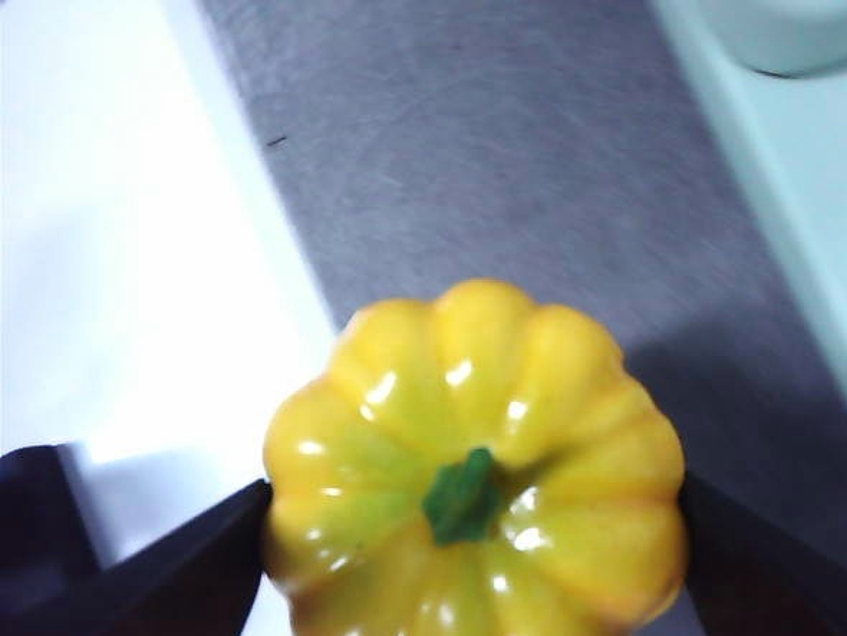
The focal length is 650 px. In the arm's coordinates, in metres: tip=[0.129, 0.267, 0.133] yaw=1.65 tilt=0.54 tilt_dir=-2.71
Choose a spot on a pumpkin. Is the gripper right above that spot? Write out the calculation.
Pumpkin: at (474, 481)
Spot straight below the gripper: (475, 497)
Offset right in the picture ~ 0.003 m
Offset up in the picture ~ 0.005 m
Picture right, in the arm's axes = (cos(yaw), sin(yaw)) = (cos(1.65), sin(1.65)) = (-0.079, 0.997)
Picture up, in the arm's axes = (-sin(yaw), cos(yaw)) = (-0.997, -0.079)
Move = offset right * picture right + offset up * picture up = 0.003 * (-0.079, 0.997) + 0.005 * (-0.997, -0.079) = (-0.005, 0.003) m
New position = tip + move = (0.129, 0.267) + (-0.005, 0.003) = (0.124, 0.270) m
Distance to move = sqrt((-0.005)**2 + 0.003**2) = 0.006 m
Lined up (within 0.02 m)? 0.006 < 0.02, so yes
